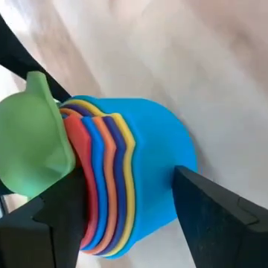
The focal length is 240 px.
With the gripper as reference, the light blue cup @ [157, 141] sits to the right.
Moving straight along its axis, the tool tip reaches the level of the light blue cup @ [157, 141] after 7 mm.
